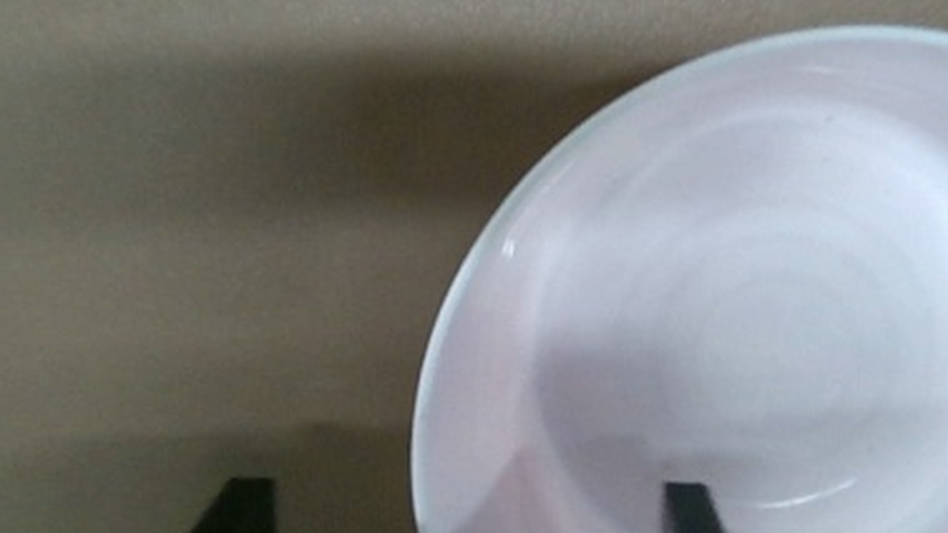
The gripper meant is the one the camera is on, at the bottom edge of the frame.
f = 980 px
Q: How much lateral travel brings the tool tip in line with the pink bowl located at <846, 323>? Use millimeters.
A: right: 68 mm
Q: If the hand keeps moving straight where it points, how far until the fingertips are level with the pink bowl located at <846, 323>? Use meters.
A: approximately 0.014 m
